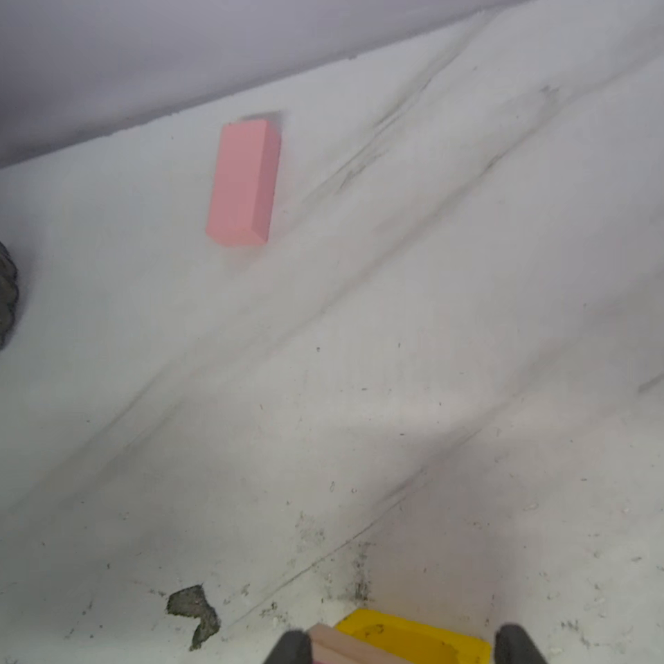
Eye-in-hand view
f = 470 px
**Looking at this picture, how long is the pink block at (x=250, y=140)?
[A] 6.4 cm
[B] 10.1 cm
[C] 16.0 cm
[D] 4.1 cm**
[A] 6.4 cm

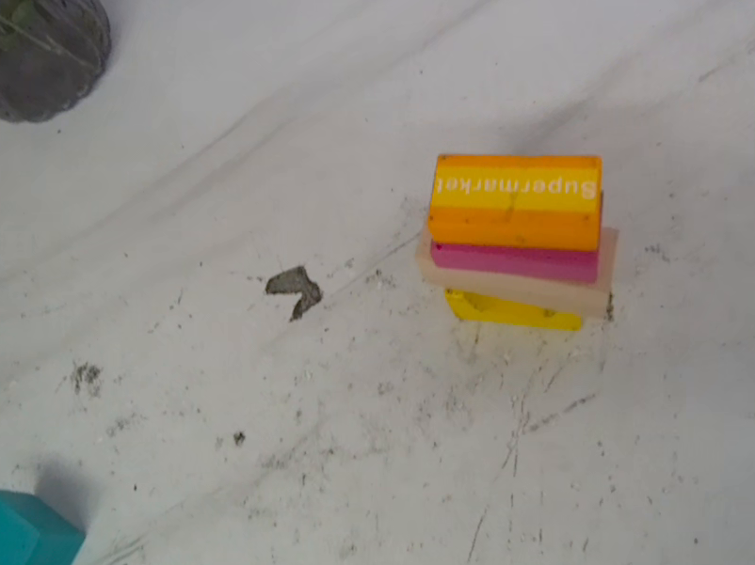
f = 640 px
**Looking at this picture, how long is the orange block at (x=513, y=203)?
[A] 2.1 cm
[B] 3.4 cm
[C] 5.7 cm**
[C] 5.7 cm

